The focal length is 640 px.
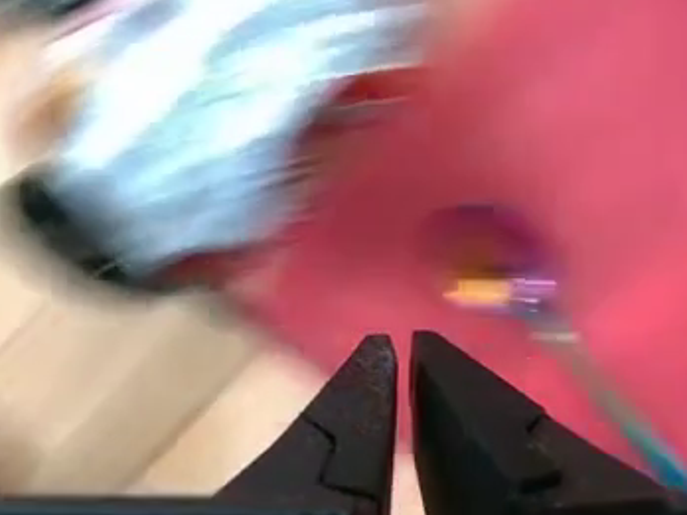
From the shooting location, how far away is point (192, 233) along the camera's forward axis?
17.6 cm

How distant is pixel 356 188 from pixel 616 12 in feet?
0.338

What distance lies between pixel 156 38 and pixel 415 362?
0.409 ft

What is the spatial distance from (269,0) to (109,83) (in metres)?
0.052

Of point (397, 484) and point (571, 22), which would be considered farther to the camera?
point (397, 484)

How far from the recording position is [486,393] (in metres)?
0.081

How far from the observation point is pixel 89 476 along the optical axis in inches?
10.44

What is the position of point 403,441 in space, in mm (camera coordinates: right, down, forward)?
(23, 71, 248)

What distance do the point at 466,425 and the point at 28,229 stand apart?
0.211 m

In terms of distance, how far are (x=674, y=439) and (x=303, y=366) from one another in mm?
142

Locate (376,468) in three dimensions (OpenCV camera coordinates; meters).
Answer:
(0.003, 0.021, 0.064)

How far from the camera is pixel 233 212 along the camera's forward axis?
6.66 inches

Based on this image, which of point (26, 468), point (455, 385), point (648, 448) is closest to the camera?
point (455, 385)

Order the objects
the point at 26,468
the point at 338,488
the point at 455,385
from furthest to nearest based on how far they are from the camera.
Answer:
1. the point at 26,468
2. the point at 455,385
3. the point at 338,488

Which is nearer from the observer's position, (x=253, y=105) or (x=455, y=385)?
(x=455, y=385)

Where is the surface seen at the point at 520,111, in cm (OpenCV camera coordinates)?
(6.0, -5.0, 21.6)

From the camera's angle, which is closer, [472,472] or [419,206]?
[472,472]

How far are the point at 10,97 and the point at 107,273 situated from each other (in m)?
0.072

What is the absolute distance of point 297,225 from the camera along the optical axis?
0.231 meters

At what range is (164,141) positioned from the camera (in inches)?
6.66

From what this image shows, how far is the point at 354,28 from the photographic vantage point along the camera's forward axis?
0.536 feet

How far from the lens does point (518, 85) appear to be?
21.4cm

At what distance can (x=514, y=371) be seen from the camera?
0.239m
